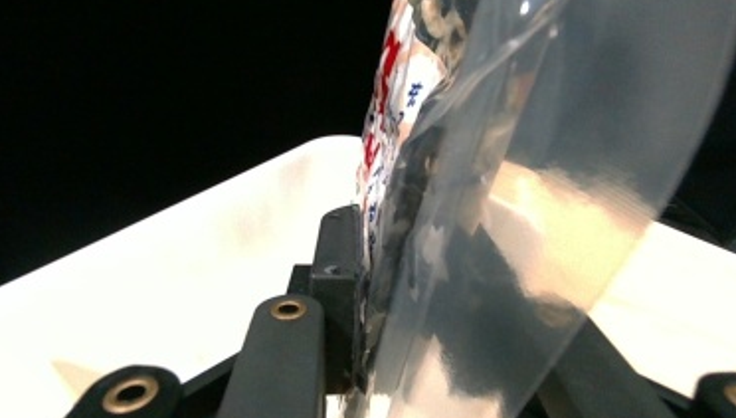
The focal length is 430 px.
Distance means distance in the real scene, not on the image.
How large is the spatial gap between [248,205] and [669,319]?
0.259 metres

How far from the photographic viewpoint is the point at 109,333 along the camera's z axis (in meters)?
0.190

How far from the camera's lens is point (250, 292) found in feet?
0.819

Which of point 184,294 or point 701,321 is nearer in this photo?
point 184,294

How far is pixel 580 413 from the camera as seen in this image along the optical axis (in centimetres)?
5.4

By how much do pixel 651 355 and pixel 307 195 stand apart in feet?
0.719

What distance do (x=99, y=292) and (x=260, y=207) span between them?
0.292 ft

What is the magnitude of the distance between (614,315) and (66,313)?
0.291m

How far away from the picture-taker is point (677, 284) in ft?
0.943

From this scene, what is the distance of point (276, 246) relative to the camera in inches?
10.18

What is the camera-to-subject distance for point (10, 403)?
0.541 feet

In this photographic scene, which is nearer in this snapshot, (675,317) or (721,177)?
(675,317)

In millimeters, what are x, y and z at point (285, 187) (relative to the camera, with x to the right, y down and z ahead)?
(-49, -13, 255)

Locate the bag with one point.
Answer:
[485,171]

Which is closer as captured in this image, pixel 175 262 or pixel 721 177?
pixel 175 262

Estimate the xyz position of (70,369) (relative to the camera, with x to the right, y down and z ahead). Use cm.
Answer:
(-12.9, 6.9, 18.0)

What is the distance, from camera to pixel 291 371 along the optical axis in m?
0.059

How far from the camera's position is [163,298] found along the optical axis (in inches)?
8.11
